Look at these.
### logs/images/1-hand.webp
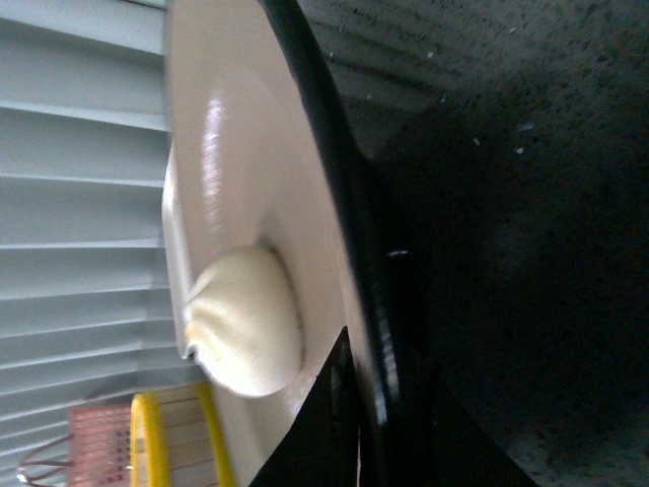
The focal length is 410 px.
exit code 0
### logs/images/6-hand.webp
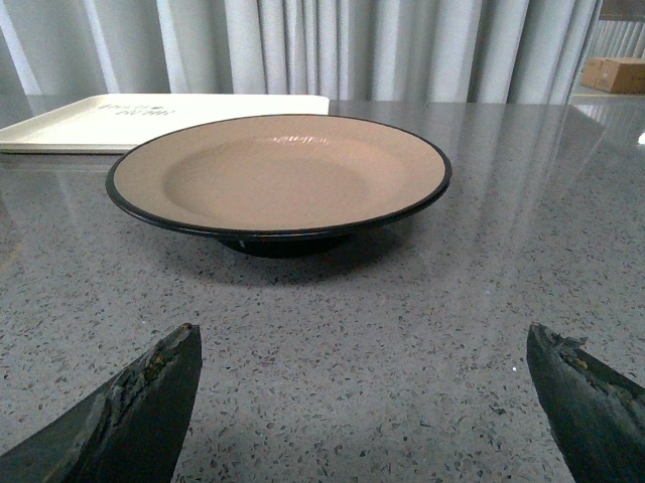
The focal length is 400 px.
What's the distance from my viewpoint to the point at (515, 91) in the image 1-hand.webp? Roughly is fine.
Maybe 108 millimetres.
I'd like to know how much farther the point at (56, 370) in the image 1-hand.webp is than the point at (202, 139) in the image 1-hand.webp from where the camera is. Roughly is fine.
811 millimetres, approximately.
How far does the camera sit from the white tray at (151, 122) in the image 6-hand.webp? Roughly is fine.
Close to 546 millimetres.
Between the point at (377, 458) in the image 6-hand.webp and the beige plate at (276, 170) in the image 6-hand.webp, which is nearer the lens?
The point at (377, 458) in the image 6-hand.webp.
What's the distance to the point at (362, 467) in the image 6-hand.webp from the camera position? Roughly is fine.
138 millimetres.
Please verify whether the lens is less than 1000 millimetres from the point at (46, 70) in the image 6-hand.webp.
yes
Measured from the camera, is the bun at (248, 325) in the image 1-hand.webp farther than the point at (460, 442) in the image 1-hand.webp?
yes
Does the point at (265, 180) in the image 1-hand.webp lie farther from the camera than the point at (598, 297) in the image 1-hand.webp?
yes
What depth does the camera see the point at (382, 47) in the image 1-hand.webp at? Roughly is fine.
About 158 millimetres from the camera.
